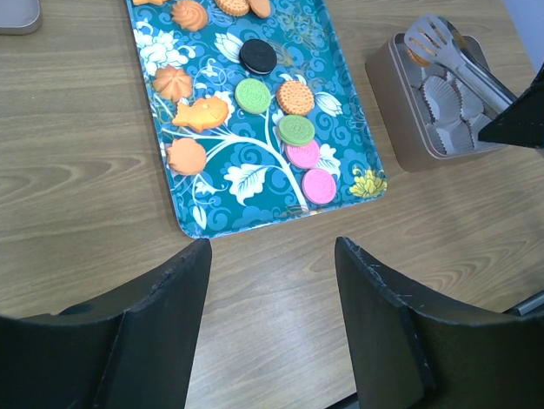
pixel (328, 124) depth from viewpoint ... 43.9 centimetres
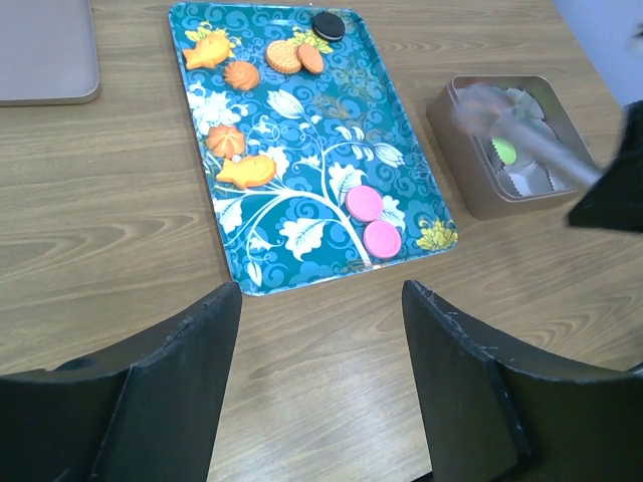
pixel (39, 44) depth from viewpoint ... 40.2 centimetres
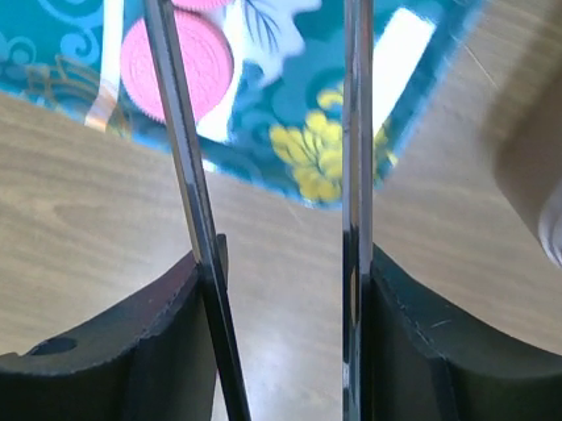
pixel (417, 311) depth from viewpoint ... 8.9 centimetres
